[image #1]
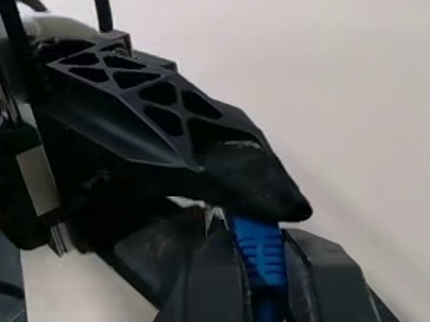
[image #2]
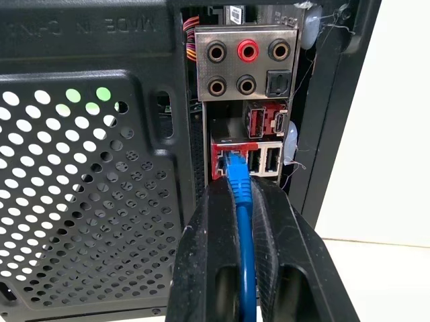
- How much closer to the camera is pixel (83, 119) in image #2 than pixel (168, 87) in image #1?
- 2.5cm
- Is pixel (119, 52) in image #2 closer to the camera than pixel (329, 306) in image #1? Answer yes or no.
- no
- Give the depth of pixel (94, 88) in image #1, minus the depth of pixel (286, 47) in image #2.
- 3.2cm
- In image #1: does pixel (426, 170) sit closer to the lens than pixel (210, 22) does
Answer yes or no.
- yes
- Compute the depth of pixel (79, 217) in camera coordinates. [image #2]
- approx. 12.9cm
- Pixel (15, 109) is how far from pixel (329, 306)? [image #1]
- approx. 9.8cm
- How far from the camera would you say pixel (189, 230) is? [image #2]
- approx. 7.0cm
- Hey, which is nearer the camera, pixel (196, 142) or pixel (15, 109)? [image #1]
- pixel (196, 142)
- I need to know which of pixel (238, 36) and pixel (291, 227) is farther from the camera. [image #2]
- pixel (238, 36)
